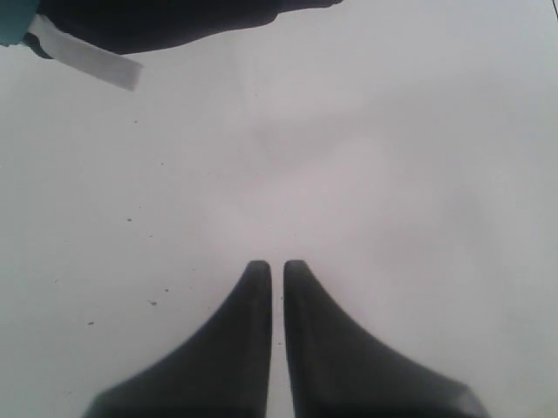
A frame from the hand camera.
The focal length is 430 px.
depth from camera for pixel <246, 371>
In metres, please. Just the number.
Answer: 0.063
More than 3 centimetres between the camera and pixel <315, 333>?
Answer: Yes.
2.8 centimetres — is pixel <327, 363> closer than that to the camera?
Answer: No.
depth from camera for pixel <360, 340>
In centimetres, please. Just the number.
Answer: 7.4
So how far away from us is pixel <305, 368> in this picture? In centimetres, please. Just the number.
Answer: 6.5
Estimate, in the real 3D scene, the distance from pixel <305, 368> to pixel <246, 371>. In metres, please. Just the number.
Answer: 0.009
